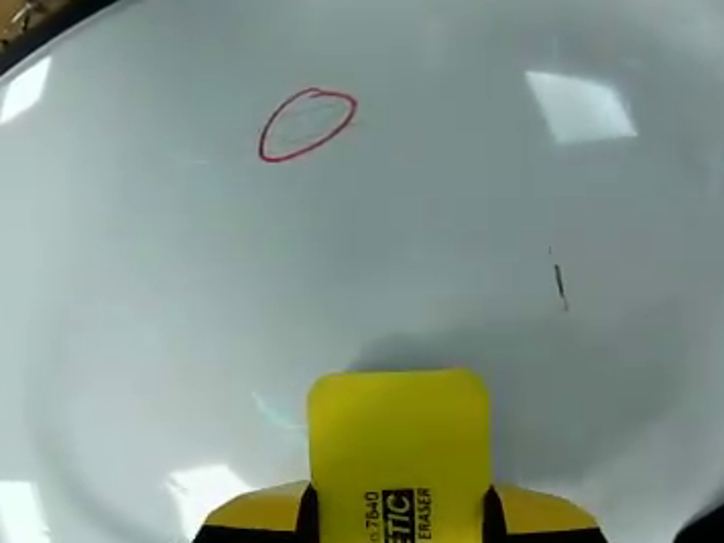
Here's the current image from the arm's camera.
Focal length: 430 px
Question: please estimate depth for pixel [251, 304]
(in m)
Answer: Maybe 0.146 m.

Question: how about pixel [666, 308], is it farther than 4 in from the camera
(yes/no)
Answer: Yes.

